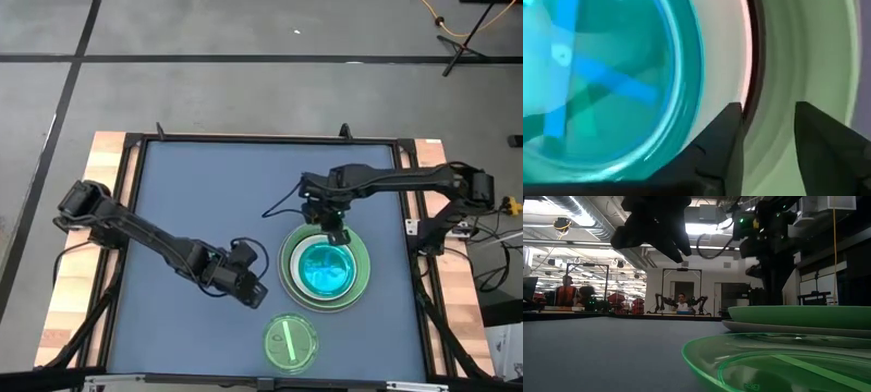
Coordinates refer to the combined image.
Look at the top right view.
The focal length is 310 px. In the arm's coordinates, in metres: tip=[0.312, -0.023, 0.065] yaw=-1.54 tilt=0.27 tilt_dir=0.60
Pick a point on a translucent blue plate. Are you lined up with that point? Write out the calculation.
Translucent blue plate: at (563, 41)
Spot straight below the gripper: (772, 92)
Gap right in the picture ~ -0.116 m
Gap up in the picture ~ 0.026 m
Picture right, in the arm's axes = (cos(yaw), sin(yaw)) = (cos(-1.54), sin(-1.54)) = (0.031, -1.000)
Picture up, in the arm's axes = (-sin(yaw), cos(yaw)) = (1.000, 0.031)
Move = gap right * picture right + gap up * picture up = -0.116 * (0.031, -1.000) + 0.026 * (1.000, 0.031) = (0.022, 0.117) m
Target = tip + move = (0.312, -0.023) + (0.022, 0.117) = (0.334, 0.094) m
Distance to move = sqrt(0.022**2 + 0.117**2) = 0.119 m
Lined up (within 0.02 m)? 0.119 >= 0.02, so no
